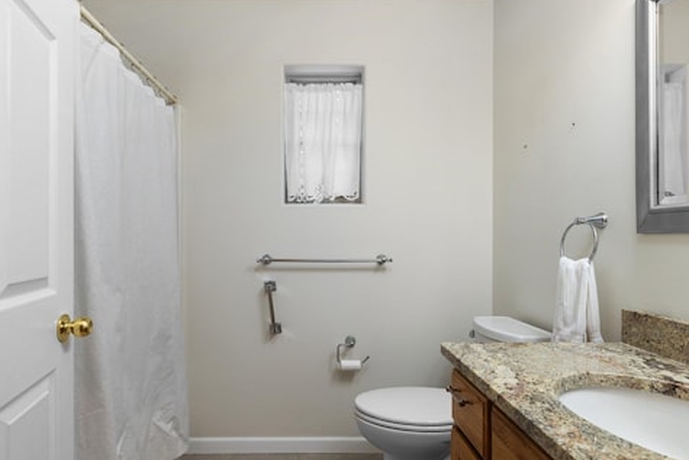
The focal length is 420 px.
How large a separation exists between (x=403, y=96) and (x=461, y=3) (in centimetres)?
56

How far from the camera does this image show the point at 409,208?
224 cm

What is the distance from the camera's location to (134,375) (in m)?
1.49

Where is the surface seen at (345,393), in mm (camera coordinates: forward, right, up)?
(2191, 4, -868)

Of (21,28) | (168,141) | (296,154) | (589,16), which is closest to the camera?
(21,28)

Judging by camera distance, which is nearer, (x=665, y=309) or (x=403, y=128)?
(x=665, y=309)

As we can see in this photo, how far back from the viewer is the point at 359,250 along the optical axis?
2.21 metres

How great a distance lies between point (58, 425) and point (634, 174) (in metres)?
1.62

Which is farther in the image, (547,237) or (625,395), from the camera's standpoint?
(547,237)

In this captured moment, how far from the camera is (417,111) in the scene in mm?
2256

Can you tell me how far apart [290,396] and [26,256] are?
5.43 feet

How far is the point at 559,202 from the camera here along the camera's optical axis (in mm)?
1639

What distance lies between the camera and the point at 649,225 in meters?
1.18

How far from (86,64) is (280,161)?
1.06m

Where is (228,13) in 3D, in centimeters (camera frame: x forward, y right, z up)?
(220, -61, 112)

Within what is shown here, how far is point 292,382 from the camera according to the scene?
2.17 m

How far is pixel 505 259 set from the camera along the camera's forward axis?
6.88ft

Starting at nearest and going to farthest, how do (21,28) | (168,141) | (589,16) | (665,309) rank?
1. (21,28)
2. (665,309)
3. (589,16)
4. (168,141)

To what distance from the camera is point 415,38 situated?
7.42ft

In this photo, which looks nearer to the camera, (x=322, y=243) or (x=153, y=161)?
(x=153, y=161)

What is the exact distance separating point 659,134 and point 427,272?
1232 mm

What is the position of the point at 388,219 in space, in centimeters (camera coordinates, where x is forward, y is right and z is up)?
(223, 22, 5)

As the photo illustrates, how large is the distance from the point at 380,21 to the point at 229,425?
226 centimetres
